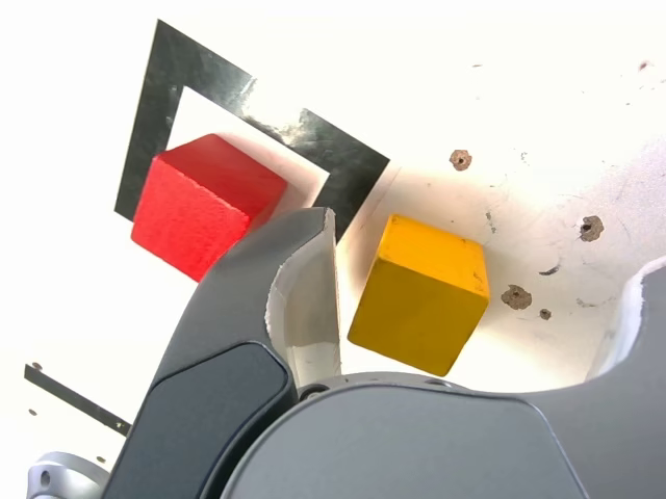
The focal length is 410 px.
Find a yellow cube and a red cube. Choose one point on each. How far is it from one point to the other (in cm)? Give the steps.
Yellow cube: pixel (427, 295), depth: about 13.6 cm
Red cube: pixel (206, 194), depth: about 14.1 cm
Offset in the image plane: about 8.3 cm
Depth offset = 14.1 - 13.6 = 0.5 cm
Total distance = sqrt(offset in the image plane^2 + depth offset^2) = sqrt(8.3^2 + 0.5^2) = 8.3 cm
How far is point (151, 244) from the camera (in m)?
0.157
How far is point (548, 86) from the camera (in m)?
0.135
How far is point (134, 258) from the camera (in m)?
0.219
